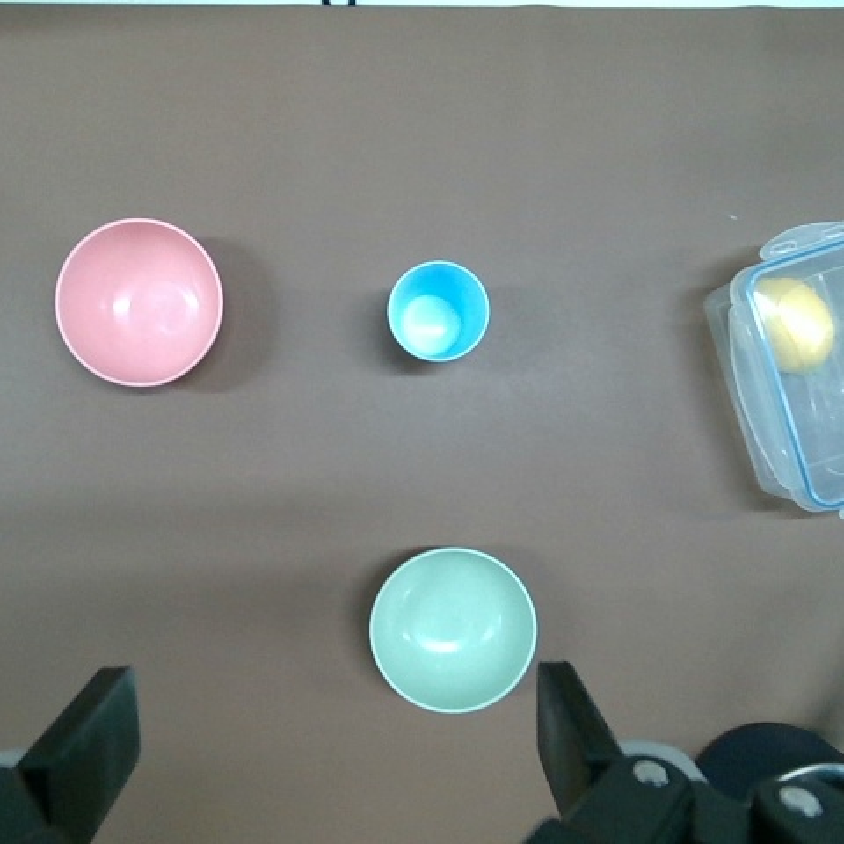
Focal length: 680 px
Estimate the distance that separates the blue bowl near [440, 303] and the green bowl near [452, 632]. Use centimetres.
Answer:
Approximately 28.6 centimeters.
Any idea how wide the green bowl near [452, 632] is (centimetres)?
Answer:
Somewhere near 13.6 centimeters.
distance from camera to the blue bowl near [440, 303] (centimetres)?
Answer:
The blue bowl near [440, 303] sits about 59.0 centimeters away.
